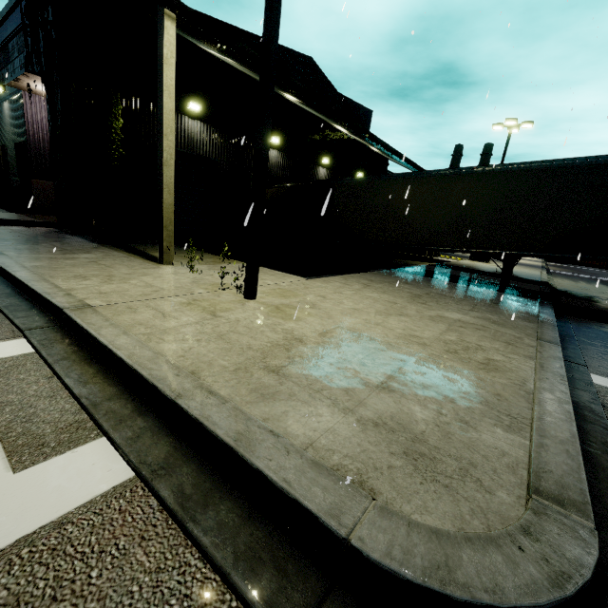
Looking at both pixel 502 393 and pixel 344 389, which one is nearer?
pixel 344 389

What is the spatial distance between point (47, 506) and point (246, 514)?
1.16 meters

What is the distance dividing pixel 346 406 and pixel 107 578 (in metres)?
1.83

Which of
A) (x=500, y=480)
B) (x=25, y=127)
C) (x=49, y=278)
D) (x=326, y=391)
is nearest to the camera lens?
(x=500, y=480)

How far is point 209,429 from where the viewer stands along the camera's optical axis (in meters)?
2.16

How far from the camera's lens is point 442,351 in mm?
4238

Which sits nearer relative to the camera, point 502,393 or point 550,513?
point 550,513

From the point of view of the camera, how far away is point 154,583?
1.48 m

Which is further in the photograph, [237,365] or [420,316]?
[420,316]

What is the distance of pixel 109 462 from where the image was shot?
2.12 m

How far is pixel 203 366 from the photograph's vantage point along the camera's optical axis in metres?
3.02

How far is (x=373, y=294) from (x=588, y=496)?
216 inches

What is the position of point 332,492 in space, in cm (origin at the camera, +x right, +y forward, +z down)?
(17, 176, 109)

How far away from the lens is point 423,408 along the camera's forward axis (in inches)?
110

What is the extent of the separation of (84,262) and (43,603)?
22.5ft

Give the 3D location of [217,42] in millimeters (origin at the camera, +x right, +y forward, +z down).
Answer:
(-2074, 7254, -6245)

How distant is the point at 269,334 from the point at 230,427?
6.27 ft

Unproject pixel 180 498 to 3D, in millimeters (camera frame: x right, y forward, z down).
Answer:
(-753, 1846, 1180)

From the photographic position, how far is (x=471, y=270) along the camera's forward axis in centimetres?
1655

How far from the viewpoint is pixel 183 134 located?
42.5ft

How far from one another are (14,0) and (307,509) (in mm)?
18567

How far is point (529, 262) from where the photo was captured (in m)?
34.3

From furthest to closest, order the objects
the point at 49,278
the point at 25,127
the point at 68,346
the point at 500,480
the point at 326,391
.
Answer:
the point at 25,127 > the point at 49,278 > the point at 68,346 > the point at 326,391 > the point at 500,480
